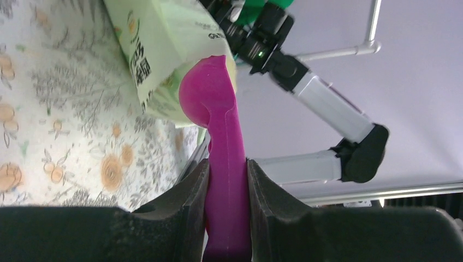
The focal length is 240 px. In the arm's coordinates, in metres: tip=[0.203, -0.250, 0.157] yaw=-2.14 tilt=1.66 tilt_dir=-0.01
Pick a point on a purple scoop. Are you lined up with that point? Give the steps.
Purple scoop: at (206, 93)
Spot straight below the gripper: (13, 194)
Offset right in the image ≈ -0.040 m (as if seen from straight overhead; perspective puts the point's pixel right of the landing spot)
Offset up in the image ≈ 0.041 m
Image right, in the arm's axes = (cos(yaw), sin(yaw)) = (cos(-2.14), sin(-2.14)) = (-0.539, -0.842)
Image up, in the arm's axes = (-sin(yaw), cos(yaw)) = (0.842, -0.539)
Move = offset right * image right + offset up * image up = -0.040 * (-0.539, -0.842) + 0.041 * (0.842, -0.539) = (0.056, 0.012) m
Target = tip + move = (0.203, -0.250) + (0.056, 0.012) = (0.259, -0.238) m
Distance to move = sqrt(0.056^2 + 0.012^2) = 0.057 m
Lined up (within 0.02 m)? 0.057 >= 0.02, so no
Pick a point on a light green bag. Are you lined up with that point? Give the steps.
Light green bag: at (169, 34)
Spot straight below the gripper: (13, 194)
Offset right in the image ≈ -0.095 m (as if seen from straight overhead; perspective puts the point's pixel right of the landing spot)
Offset up in the image ≈ 0.106 m
Image right, in the arm's axes = (cos(yaw), sin(yaw)) = (cos(-2.14), sin(-2.14)) = (-0.539, -0.842)
Image up, in the arm's axes = (-sin(yaw), cos(yaw)) = (0.842, -0.539)
Move = offset right * image right + offset up * image up = -0.095 * (-0.539, -0.842) + 0.106 * (0.842, -0.539) = (0.140, 0.023) m
Target = tip + move = (0.203, -0.250) + (0.140, 0.023) = (0.343, -0.227) m
Distance to move = sqrt(0.140^2 + 0.023^2) = 0.142 m
Lined up (within 0.02 m)? 0.142 >= 0.02, so no
